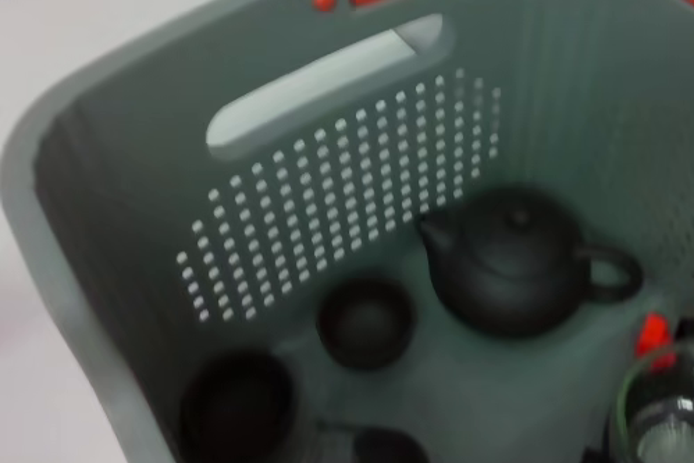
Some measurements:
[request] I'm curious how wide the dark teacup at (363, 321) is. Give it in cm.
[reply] About 4.4 centimeters across.
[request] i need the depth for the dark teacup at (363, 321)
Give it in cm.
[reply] That's 40.5 centimeters.
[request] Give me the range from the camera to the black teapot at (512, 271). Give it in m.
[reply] It's about 0.381 meters away.
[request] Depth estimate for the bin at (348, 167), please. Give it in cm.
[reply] 36.7 centimeters.
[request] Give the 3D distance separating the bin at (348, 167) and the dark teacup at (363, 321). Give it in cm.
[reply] Estimated: 8.3 centimeters.
